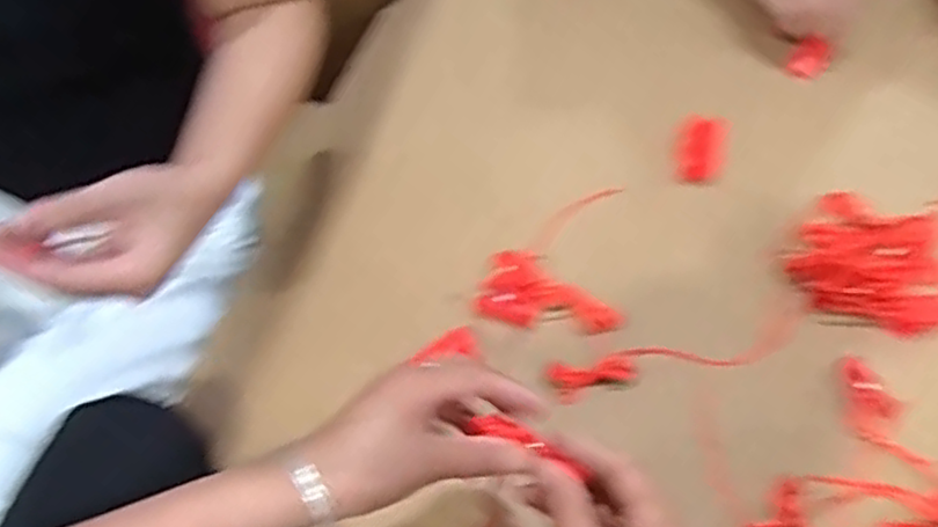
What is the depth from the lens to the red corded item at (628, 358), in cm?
58.0
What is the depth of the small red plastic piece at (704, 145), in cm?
65.2
